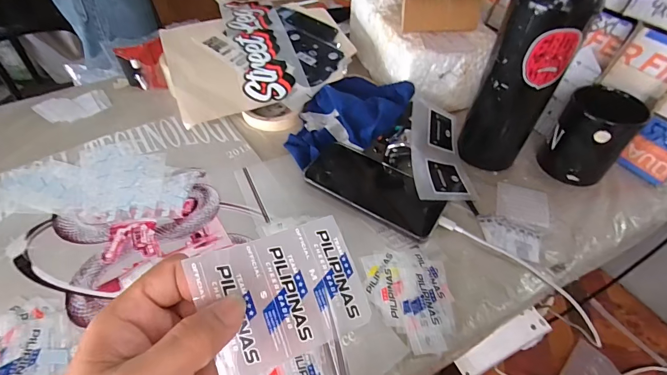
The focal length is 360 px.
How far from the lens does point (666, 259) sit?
3.743ft

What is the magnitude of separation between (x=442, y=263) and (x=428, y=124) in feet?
0.62

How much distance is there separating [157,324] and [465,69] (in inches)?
19.51

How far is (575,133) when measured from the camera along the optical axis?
45.2cm

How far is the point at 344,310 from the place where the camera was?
205mm

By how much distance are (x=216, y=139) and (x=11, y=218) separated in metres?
0.25

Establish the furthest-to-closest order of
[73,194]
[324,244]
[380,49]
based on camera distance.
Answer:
[380,49] > [73,194] > [324,244]

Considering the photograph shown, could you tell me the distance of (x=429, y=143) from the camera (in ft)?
1.53

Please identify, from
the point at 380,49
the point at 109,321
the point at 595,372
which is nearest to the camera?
the point at 109,321

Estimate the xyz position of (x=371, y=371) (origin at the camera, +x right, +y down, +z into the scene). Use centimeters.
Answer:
(3.3, 15.8, 30.5)

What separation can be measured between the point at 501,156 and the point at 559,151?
7.9 cm

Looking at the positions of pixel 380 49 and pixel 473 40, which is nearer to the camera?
pixel 473 40

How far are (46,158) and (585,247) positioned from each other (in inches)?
26.60

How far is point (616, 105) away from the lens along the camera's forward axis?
0.41 meters

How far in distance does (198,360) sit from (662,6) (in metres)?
0.56

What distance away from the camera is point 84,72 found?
0.79 meters

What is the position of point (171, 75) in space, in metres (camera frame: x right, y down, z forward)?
(-0.238, -0.164, 0.523)

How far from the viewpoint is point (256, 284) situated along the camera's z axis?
19.4 centimetres

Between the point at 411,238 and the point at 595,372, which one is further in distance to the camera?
the point at 595,372

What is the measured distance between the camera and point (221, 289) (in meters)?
0.19

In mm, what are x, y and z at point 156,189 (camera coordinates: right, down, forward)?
(-221, 3, 444)

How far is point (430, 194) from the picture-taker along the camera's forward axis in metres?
0.43

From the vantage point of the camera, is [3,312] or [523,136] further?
[523,136]
